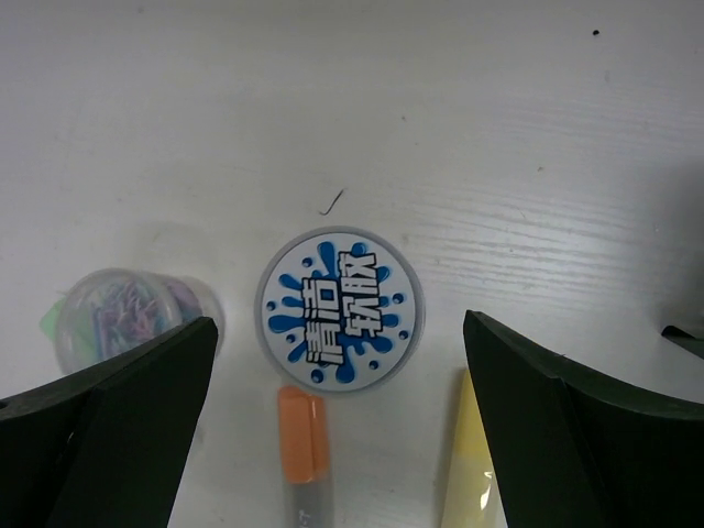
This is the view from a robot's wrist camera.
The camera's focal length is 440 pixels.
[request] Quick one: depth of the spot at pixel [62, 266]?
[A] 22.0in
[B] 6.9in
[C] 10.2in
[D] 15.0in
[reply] [C]
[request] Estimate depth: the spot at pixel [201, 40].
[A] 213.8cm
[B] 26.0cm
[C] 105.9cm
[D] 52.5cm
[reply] [B]
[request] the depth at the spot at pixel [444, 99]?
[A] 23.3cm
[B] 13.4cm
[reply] [A]
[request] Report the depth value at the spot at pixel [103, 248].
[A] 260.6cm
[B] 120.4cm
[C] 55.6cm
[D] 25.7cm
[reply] [D]
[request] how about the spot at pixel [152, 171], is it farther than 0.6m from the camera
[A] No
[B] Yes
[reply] [A]
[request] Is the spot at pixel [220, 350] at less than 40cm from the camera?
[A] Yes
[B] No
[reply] [A]
